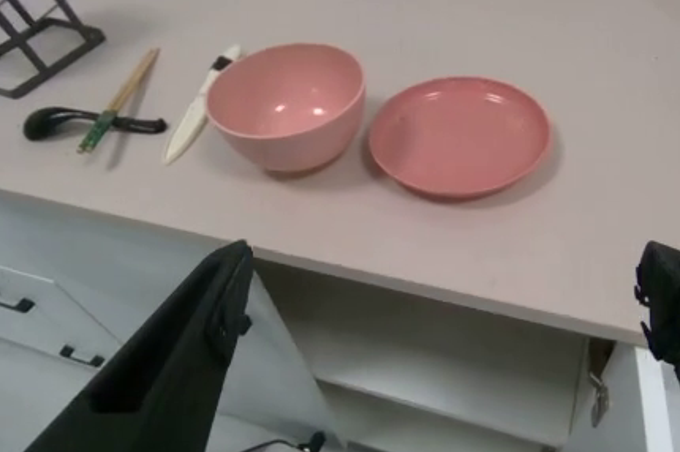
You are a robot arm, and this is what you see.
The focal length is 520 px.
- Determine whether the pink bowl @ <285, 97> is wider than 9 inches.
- No.
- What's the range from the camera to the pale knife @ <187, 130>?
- 21.0 inches.
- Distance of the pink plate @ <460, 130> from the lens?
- 19.7 inches.
